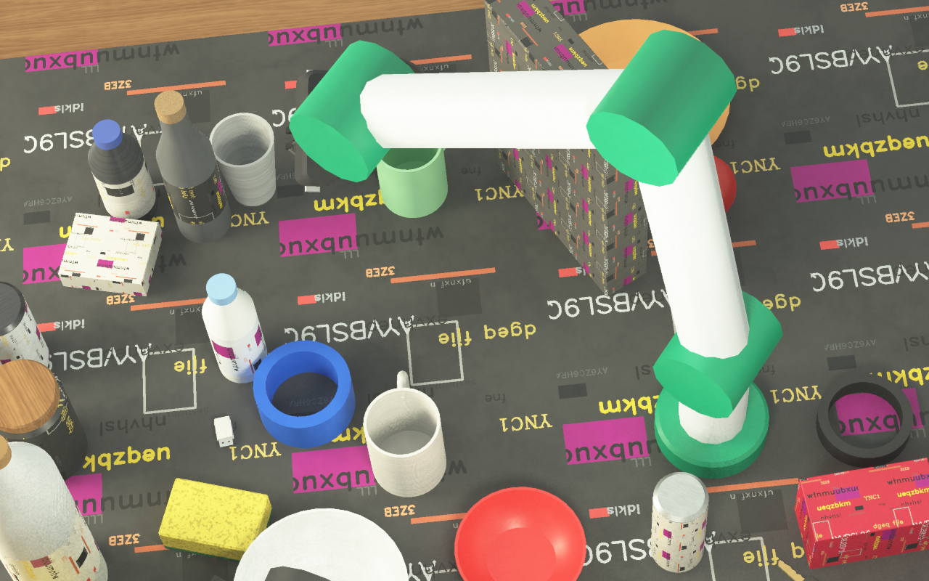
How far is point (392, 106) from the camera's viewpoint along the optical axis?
1983 millimetres

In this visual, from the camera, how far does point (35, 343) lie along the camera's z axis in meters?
2.321

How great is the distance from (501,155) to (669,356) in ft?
1.385

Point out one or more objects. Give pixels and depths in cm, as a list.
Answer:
- mug (405, 440): 230.4 cm

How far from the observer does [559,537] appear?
2234mm

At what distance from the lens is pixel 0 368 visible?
2.219 metres

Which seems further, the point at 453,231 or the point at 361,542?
the point at 453,231

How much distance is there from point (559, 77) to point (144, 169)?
668 mm

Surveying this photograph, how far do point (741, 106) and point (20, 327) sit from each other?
2.733ft

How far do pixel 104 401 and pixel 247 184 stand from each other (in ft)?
0.923

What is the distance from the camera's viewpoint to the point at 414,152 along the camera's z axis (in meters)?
2.455

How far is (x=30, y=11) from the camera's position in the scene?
3.402 meters

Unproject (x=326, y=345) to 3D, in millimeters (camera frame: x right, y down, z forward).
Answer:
(-144, 57, 2314)

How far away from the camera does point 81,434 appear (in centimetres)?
229.1

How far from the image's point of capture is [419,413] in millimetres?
2268

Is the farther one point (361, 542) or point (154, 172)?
point (154, 172)

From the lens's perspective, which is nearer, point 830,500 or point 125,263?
point 830,500

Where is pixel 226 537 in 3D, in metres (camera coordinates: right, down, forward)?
(-0.240, 0.248, 2.225)
